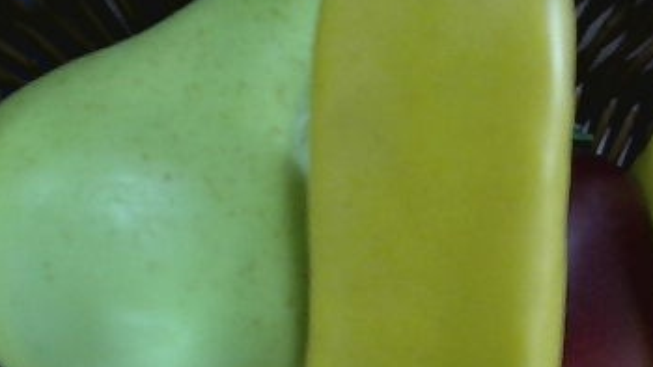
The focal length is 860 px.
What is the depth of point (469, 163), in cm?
10.2
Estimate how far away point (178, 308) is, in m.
0.13
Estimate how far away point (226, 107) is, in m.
0.14
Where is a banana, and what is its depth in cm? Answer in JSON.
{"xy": [446, 41], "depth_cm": 9.7}
